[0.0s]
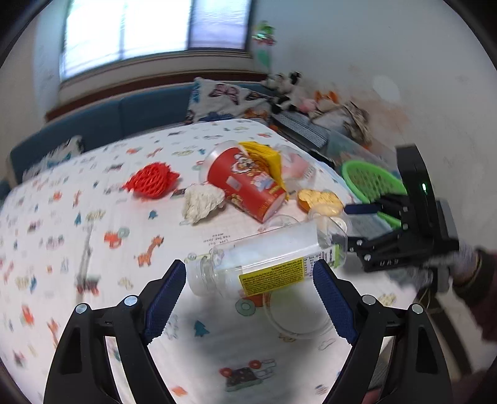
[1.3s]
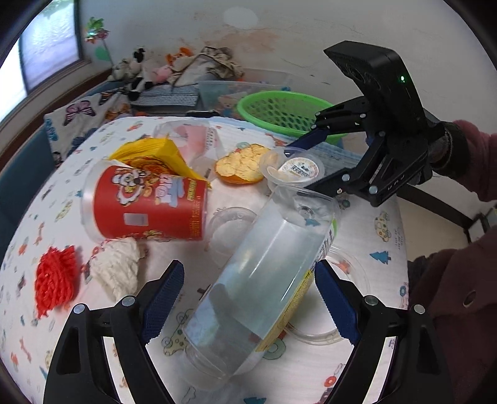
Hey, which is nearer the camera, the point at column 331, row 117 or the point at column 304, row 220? point at column 304, row 220
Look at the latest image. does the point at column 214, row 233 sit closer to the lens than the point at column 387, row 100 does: no
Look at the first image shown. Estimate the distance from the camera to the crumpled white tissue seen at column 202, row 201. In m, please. 0.247
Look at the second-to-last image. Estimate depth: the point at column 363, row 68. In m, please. 0.771
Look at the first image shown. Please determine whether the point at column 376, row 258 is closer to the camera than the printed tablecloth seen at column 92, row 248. yes
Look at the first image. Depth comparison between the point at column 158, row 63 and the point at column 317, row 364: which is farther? point at column 158, row 63
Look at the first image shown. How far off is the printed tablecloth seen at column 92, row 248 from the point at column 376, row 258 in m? 0.362
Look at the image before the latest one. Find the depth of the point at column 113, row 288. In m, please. 0.180
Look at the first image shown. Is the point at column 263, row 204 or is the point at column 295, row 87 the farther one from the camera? point at column 295, row 87
